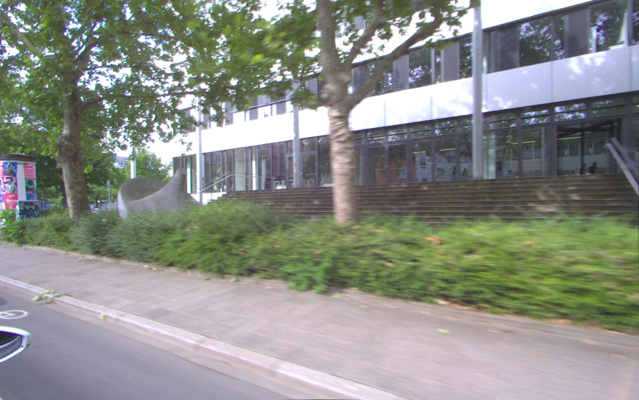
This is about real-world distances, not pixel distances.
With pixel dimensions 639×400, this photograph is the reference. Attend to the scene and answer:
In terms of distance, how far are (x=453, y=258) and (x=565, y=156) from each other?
5345 cm

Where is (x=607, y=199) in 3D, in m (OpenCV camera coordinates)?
(7.86, -0.17, 8.93)

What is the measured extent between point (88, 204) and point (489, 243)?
12.1 m

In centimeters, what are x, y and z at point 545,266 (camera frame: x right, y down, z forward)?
(269, 69, 389)

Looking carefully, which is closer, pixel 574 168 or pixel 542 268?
pixel 542 268

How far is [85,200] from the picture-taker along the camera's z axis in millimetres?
10952

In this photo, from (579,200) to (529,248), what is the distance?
6.69 metres

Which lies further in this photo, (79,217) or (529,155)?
(529,155)

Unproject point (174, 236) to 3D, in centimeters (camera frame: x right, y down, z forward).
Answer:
(-313, 63, 703)

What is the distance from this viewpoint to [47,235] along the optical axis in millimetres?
10452

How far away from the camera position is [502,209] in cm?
968

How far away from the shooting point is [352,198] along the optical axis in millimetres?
5427

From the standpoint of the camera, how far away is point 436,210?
10.7m

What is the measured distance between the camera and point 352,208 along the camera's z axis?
545 cm

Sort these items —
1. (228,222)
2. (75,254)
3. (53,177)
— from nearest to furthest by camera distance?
(228,222), (75,254), (53,177)

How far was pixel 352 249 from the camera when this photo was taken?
485cm

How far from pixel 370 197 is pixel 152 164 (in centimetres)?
4575

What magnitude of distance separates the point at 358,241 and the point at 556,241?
2.53m

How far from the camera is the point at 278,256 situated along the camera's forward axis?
5.57m

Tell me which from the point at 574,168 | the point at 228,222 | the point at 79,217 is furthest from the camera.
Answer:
the point at 574,168

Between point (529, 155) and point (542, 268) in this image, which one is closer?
point (542, 268)

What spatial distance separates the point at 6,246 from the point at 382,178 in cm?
1953

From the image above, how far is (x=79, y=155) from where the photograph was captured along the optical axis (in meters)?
10.7
